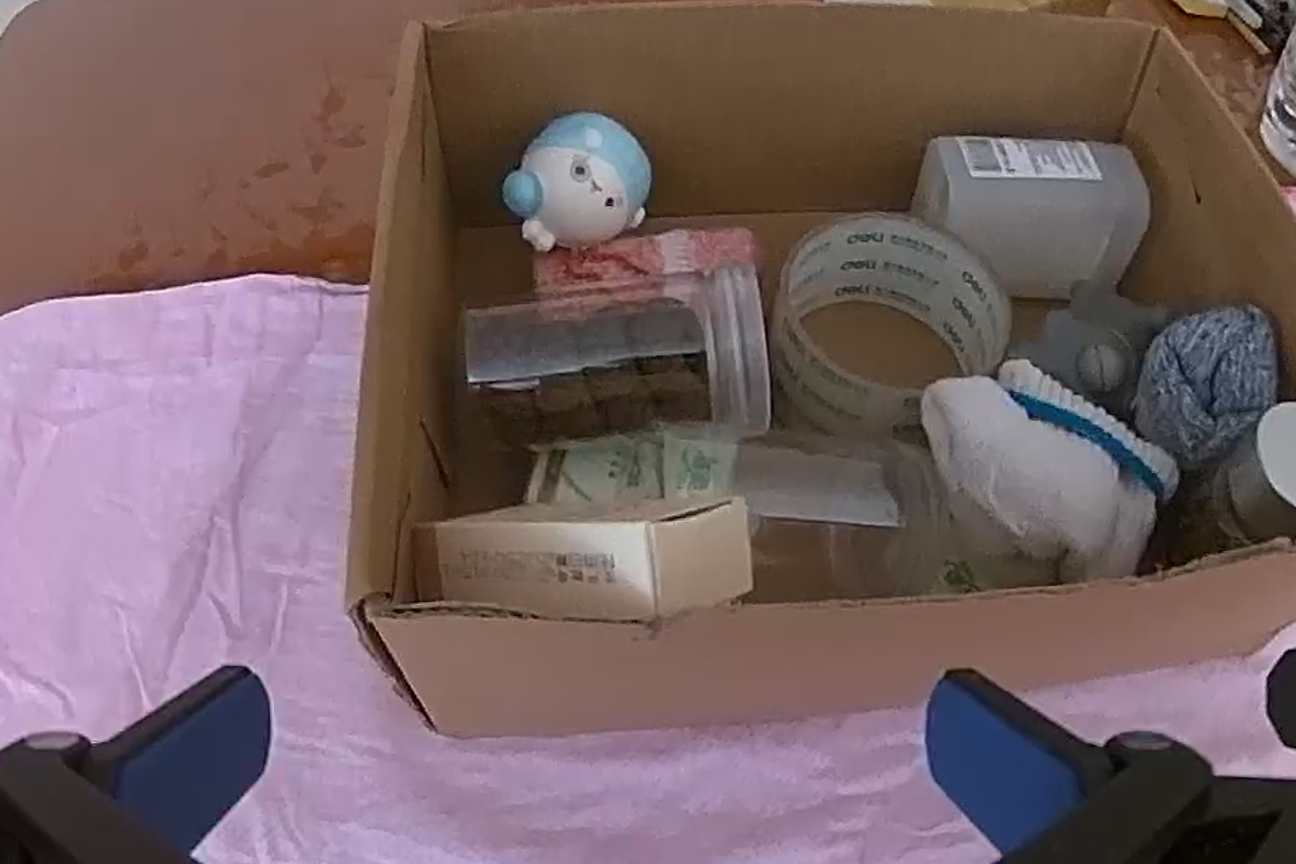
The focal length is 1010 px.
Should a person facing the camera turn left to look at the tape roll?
Yes.
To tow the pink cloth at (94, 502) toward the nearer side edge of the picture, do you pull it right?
No.
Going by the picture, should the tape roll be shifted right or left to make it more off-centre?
Right.
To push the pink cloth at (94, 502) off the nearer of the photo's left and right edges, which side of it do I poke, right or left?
Right.
